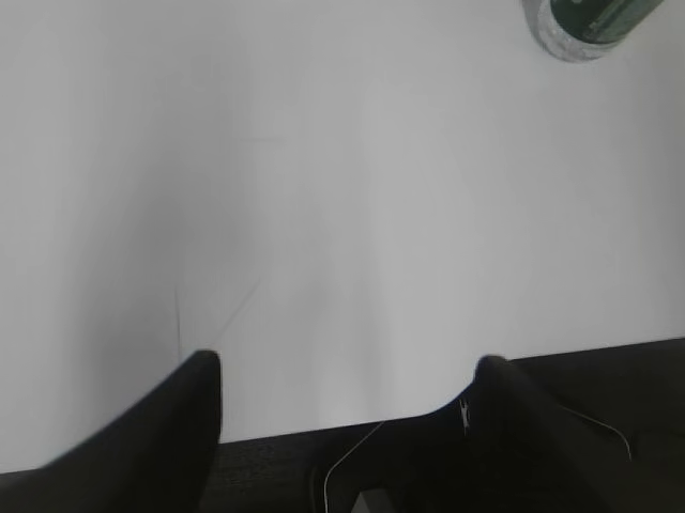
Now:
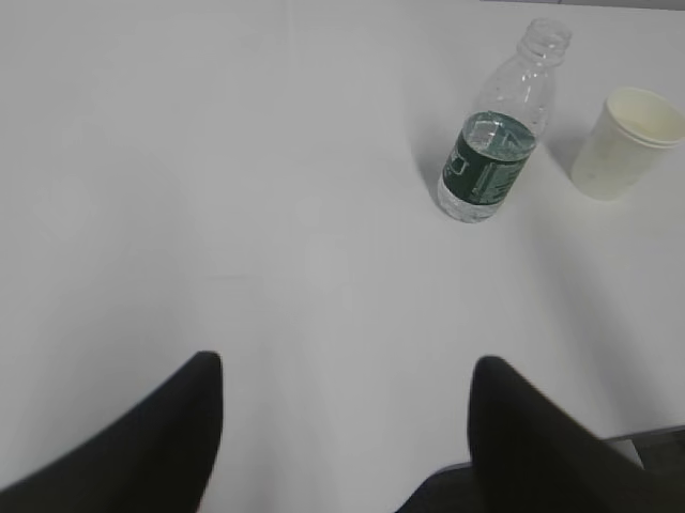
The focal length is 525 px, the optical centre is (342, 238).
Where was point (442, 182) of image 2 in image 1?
[547, 8]
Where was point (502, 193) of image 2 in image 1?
[629, 29]
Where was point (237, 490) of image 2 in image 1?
[290, 375]
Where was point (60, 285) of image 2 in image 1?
[86, 144]
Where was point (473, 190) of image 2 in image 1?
[591, 25]
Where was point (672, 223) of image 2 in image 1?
out of view
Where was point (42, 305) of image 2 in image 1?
[69, 167]
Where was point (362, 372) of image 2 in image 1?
[424, 256]
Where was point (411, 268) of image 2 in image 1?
[493, 128]
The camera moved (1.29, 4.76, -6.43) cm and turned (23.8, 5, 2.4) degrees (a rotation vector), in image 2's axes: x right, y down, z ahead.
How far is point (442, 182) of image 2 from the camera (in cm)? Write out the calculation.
Match in image 1: (547, 8)
Lens distortion: small
Corrected for the turn = (547, 8) rotated by (-23.8, -5, -2.4) degrees = (476, 236)
Disparity in y = 236 − 182 = 54 px
Pixels from centre = 236 − 238 = -2 px
Depth = (focal length × move down − pixels from centre × move ahead) ÷ disparity = (525 × 4.76 − (-2) × (-6.43)) ÷ 54 = (2499 − 12.86) ÷ 54 = 2486.14 ÷ 54 = 46.0 cm
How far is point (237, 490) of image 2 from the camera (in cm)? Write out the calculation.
Match in image 1: (290, 375)
Lens distortion: small
Corrected for the turn = (290, 375) rotated by (-23.8, -5, -2.4) degrees = (237, 663)
Disparity in y = 663 − 490 = 173 px
Pixels from centre = 663 − 238 = 425 px
Depth = (focal length × move down − pixels from centre × move ahead) ÷ disparity = (525 × 4.76 − 425 × (-6.43)) ÷ 173 = (2499 − (-2732.75)) ÷ 173 = 5231.75 ÷ 173 = 30.2 cm
